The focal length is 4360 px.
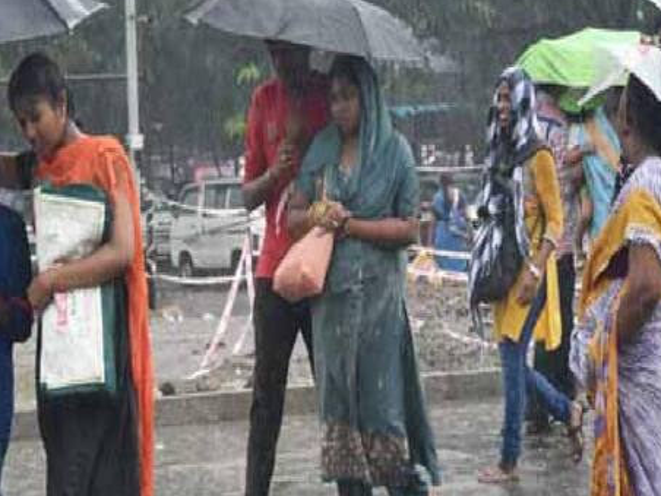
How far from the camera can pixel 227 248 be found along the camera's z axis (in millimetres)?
59312

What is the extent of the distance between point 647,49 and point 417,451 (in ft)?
14.1

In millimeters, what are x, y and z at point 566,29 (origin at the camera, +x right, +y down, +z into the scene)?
(3755, -3464, 69512)

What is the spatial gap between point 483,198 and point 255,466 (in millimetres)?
4091

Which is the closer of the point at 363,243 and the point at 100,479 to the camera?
the point at 100,479

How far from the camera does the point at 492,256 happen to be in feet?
65.4

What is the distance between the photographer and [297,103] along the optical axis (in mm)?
16092

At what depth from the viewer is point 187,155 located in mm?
78629

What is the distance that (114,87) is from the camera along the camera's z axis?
224 ft

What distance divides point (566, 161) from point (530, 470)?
151cm

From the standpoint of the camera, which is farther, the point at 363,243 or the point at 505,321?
the point at 505,321

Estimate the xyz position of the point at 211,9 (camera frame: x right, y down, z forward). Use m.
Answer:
(-0.43, -0.85, 15.60)

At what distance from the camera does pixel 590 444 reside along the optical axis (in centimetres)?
2239

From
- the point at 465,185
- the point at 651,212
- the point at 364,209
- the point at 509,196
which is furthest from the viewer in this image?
the point at 465,185

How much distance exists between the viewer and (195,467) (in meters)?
22.1

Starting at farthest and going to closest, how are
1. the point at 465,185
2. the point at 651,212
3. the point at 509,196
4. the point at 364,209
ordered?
the point at 465,185, the point at 509,196, the point at 364,209, the point at 651,212

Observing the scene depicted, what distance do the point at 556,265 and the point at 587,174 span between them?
477 mm

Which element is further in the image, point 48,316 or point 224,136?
point 224,136

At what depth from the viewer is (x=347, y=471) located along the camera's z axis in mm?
15694

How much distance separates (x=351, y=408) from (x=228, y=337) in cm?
1955

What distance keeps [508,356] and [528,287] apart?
43 cm

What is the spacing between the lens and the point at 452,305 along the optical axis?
37.1 metres

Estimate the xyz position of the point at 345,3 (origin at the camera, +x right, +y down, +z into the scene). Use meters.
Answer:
(0.05, -0.87, 15.59)
